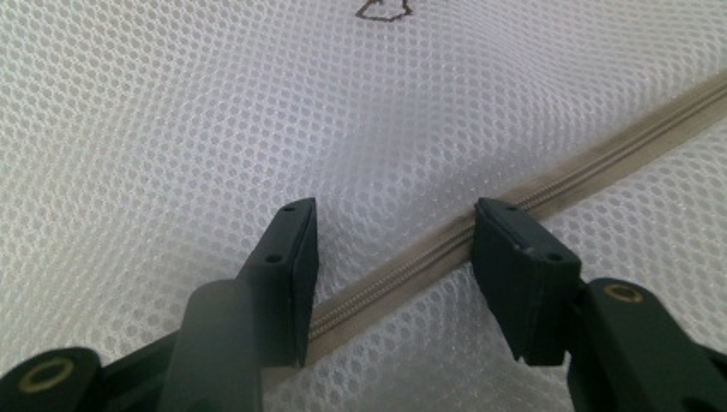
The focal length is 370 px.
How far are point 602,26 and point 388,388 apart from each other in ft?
0.530

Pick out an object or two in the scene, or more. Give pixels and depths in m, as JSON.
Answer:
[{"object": "zipper", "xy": [412, 261], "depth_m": 0.098}]

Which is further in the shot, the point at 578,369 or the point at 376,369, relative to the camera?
the point at 376,369

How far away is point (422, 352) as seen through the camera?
0.300 ft

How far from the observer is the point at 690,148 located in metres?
0.111

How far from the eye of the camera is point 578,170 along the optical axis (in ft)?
0.353

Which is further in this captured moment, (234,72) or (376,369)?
(234,72)

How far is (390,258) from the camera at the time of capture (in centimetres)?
9.9

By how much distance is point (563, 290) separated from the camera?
0.069 meters

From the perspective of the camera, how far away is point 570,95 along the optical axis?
0.408ft

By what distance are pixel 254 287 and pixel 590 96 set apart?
12.0 centimetres

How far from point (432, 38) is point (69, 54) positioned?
13.6cm

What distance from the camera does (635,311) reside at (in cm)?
6.1

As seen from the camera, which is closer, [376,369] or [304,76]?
[376,369]

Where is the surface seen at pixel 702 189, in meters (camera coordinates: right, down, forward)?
(0.092, -0.004, 0.100)

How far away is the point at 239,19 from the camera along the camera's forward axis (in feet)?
0.490

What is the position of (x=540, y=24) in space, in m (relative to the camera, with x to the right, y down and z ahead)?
(0.079, -0.080, 0.163)

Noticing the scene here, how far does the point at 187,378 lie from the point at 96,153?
10.8 cm
